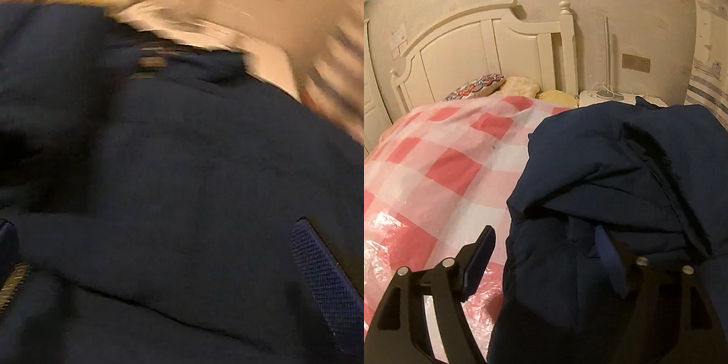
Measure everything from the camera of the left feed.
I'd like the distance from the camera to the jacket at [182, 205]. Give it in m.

0.202

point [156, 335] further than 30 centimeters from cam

No

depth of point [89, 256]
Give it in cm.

16.1

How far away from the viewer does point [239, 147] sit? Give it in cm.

25.7

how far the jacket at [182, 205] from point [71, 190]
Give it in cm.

6.8

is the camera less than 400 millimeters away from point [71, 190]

Yes

